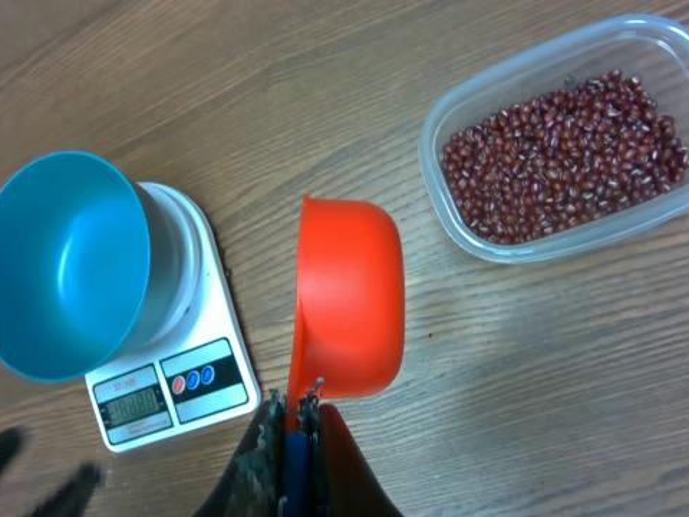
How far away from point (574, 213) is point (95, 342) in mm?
362

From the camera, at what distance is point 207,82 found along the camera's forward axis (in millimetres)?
426

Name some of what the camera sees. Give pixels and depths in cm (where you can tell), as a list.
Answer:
- orange scoop (349,293)
- counter (602,375): 32.0 cm

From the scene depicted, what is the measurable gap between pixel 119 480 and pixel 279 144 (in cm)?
32.8

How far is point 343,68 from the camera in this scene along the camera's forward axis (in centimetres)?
39.3

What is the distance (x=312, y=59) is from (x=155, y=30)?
0.176 metres

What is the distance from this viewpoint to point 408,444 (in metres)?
0.344

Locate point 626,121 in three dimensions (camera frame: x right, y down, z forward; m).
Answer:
(0.174, -0.085, 0.299)

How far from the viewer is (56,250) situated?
384mm

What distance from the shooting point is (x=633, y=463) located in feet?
1.016

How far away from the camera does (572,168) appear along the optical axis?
11.66 inches

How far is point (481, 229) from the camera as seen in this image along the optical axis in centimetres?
30.4

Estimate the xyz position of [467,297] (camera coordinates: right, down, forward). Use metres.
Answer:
(0.088, 0.029, 0.346)

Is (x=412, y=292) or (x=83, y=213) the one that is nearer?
(x=412, y=292)

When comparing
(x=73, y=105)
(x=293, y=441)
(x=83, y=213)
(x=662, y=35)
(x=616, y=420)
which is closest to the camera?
(x=293, y=441)

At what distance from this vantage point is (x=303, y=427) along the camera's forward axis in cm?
8.1

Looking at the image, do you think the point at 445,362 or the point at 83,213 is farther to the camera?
the point at 83,213

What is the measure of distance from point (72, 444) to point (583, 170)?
47.5 centimetres
